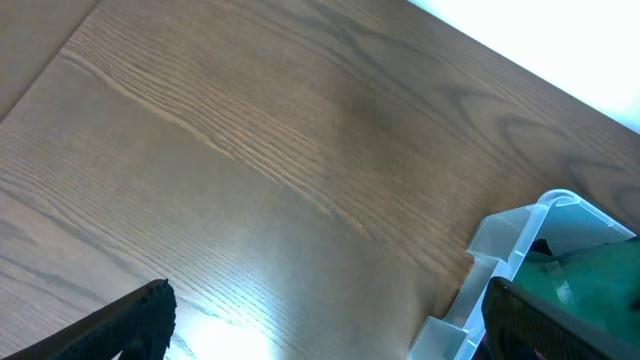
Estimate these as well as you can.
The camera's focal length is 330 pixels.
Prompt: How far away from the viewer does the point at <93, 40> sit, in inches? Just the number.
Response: 18.1

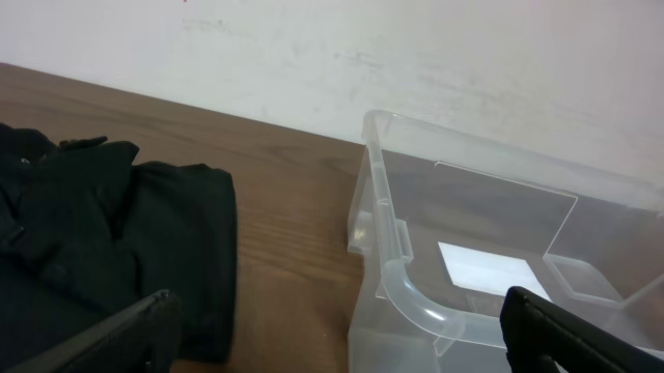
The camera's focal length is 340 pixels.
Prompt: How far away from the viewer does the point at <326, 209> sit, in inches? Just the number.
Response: 16.9

